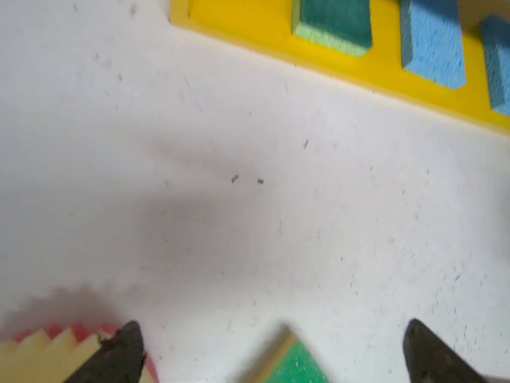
Input: If someone wants the gripper to touch the blue sponge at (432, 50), which way, right or left, should they move it in the camera's view? Format: JSON
Output: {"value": "right"}
Input: To bring the blue sponge within the gripper's grasp, should the gripper travel toward the camera image's left side? Format: JSON
Output: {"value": "no"}
